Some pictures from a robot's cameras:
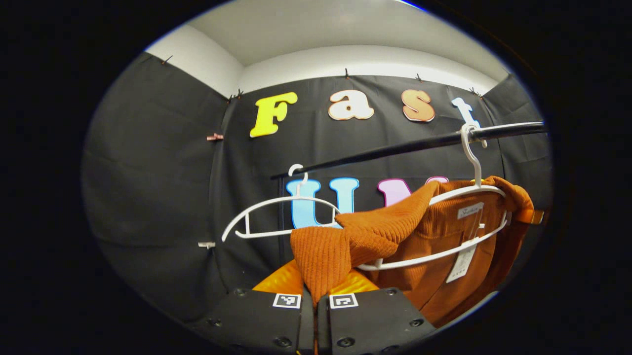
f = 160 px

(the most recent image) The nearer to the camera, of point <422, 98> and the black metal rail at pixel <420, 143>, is the black metal rail at pixel <420, 143>.
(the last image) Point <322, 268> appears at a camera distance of 90 mm.
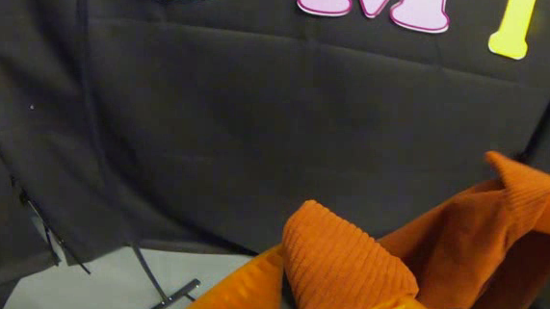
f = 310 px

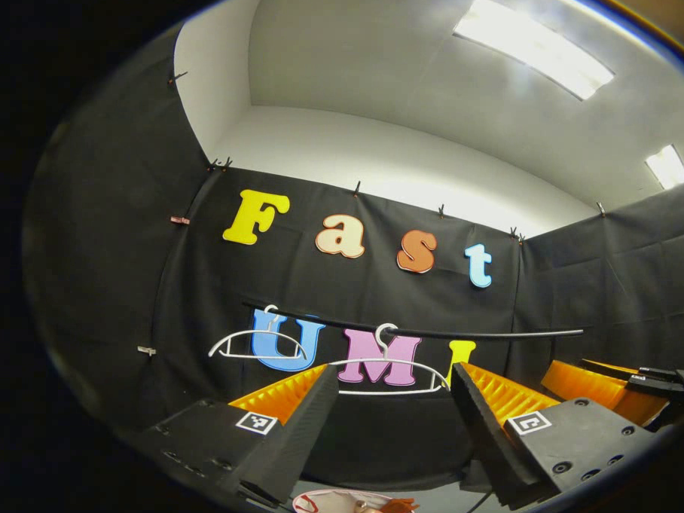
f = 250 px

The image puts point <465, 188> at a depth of 1757 mm.
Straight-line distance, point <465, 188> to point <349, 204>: 1158 mm.
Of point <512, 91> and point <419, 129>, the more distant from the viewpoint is point <419, 129>.
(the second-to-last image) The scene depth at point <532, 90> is 626 mm.
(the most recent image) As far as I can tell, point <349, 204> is 1241 mm from the camera.
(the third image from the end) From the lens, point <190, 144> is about 704 mm away.
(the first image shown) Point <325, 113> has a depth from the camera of 760 mm.
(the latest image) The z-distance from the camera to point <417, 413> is 841 mm.
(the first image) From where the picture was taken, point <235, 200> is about 803 mm away.
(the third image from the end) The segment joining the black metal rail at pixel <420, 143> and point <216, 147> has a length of 1109 mm.
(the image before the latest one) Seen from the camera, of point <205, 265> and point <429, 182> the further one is point <205, 265>.
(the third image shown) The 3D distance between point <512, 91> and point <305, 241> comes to 1968 mm.
